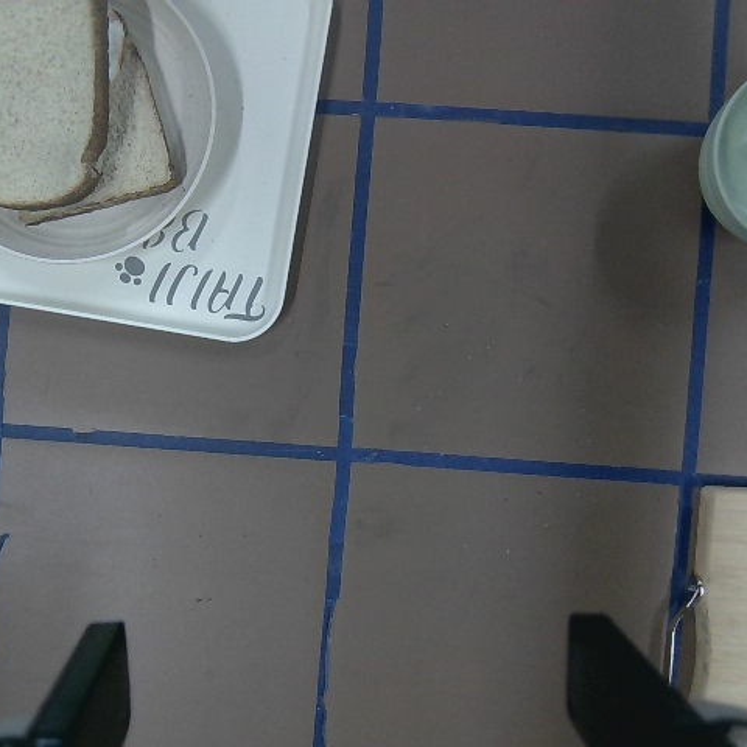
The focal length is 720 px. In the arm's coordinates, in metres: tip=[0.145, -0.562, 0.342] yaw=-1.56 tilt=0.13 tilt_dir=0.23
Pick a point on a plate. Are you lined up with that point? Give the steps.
Plate: at (173, 55)
Spot straight below the gripper: (323, 473)
Error right in the image ≈ -0.099 m
Error up in the image ≈ 0.293 m
Image right, in the arm's axes = (cos(yaw), sin(yaw)) = (cos(-1.56), sin(-1.56)) = (0.011, -1.000)
Image up, in the arm's axes = (-sin(yaw), cos(yaw)) = (1.000, 0.011)
Move = error right × image right + error up × image up = -0.099 × (0.011, -1.000) + 0.293 × (1.000, 0.011) = (0.292, 0.102) m
New position = tip + move = (0.145, -0.562) + (0.292, 0.102) = (0.437, -0.460) m
Length of the move = √(0.292² + 0.102²) = 0.309 m
Lined up (within 0.02 m)? 0.309 ≥ 0.02, so no
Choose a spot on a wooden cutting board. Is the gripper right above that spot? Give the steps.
Wooden cutting board: at (741, 522)
Spot straight below the gripper: (323, 473)
Error right in the image ≈ 0.280 m
Error up in the image ≈ -0.035 m
Image right, in the arm's axes = (cos(yaw), sin(yaw)) = (cos(-1.56), sin(-1.56)) = (0.011, -1.000)
Image up, in the arm's axes = (-sin(yaw), cos(yaw)) = (1.000, 0.011)
Move = error right × image right + error up × image up = 0.280 × (0.011, -1.000) + (-0.035) × (1.000, 0.011) = (-0.032, -0.280) m
New position = tip + move = (0.145, -0.562) + (-0.032, -0.280) = (0.113, -0.842) m
Length of the move = √((-0.032)² + (-0.280)²) = 0.282 m
Lined up (within 0.02 m)? 0.282 ≥ 0.02, so no
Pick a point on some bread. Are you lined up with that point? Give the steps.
Bread: at (28, 58)
Spot straight below the gripper: (323, 473)
Error right in the image ≈ -0.182 m
Error up in the image ≈ 0.272 m
Image right, in the arm's axes = (cos(yaw), sin(yaw)) = (cos(-1.56), sin(-1.56)) = (0.011, -1.000)
Image up, in the arm's axes = (-sin(yaw), cos(yaw)) = (1.000, 0.011)
Move = error right × image right + error up × image up = -0.182 × (0.011, -1.000) + 0.272 × (1.000, 0.011) = (0.270, 0.185) m
New position = tip + move = (0.145, -0.562) + (0.270, 0.185) = (0.415, -0.377) m
Length of the move = √(0.270² + 0.185²) = 0.327 m
Lined up (within 0.02 m)? 0.327 ≥ 0.02, so no
